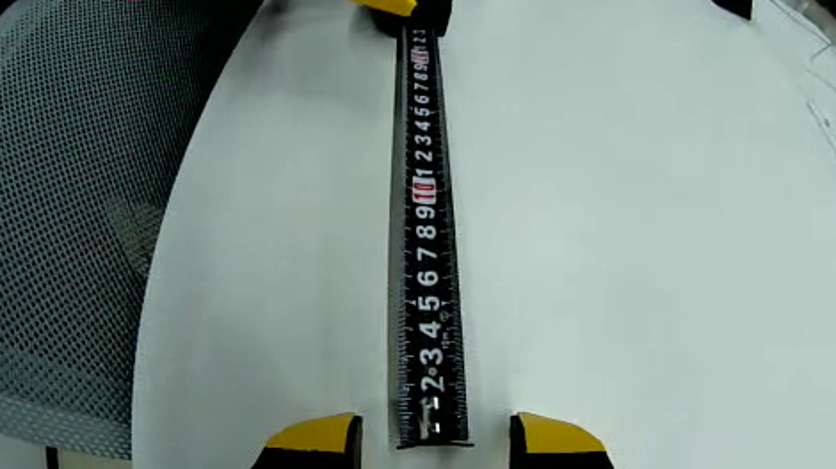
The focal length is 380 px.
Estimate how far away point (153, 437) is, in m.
0.12
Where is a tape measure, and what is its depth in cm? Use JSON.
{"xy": [426, 334], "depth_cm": 12.6}
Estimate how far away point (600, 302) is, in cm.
15.5
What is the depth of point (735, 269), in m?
0.16
